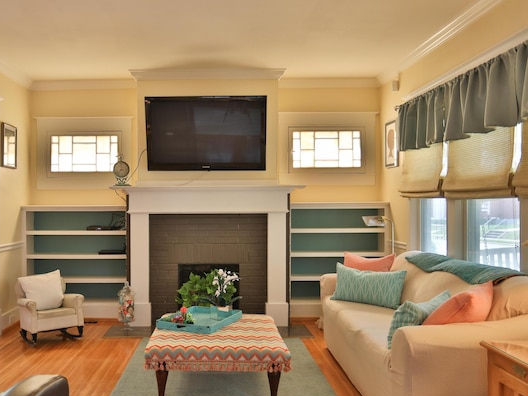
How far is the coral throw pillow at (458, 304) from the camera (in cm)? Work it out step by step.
Opposite edges: (422, 322), (492, 304)
True span ≈ 40.1 cm
Span in the image = √((492 − 422)² + (322 − 304)²) = 72 px
Focal length ≈ 470 px
Distance from the camera = focal length × true span ÷ span in the image = 470 × 40.1 ÷ 72 = 261.8 cm
